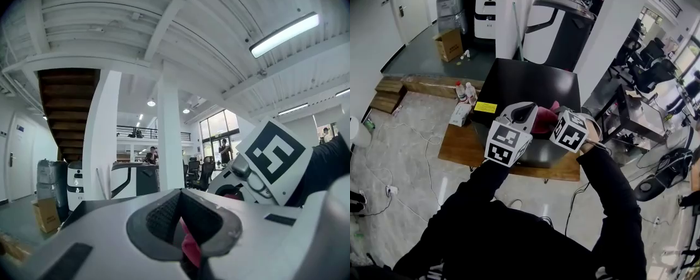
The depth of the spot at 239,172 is 0.11 metres.
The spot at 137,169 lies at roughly 1.27 metres from the camera.
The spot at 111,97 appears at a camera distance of 1.69 metres.
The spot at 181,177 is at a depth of 1.05 metres.
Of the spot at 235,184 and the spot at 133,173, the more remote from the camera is the spot at 133,173.
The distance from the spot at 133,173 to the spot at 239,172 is 1.37 metres.
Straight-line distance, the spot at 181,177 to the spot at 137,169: 0.64 metres.
